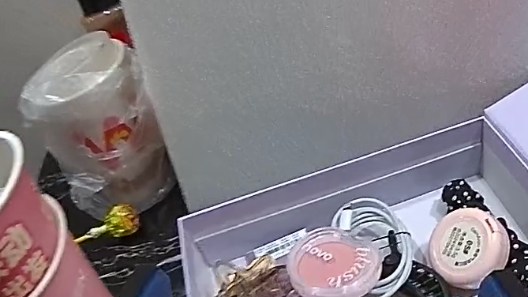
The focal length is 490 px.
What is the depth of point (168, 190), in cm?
40.3
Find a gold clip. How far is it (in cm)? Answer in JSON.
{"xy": [240, 293], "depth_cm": 27.2}
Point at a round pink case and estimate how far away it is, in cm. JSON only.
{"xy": [469, 247], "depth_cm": 27.5}
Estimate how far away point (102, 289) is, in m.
0.241
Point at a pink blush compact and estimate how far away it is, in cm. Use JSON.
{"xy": [332, 265], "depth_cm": 26.7}
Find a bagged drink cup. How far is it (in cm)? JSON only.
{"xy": [94, 115], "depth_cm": 32.6}
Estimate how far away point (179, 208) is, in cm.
38.9
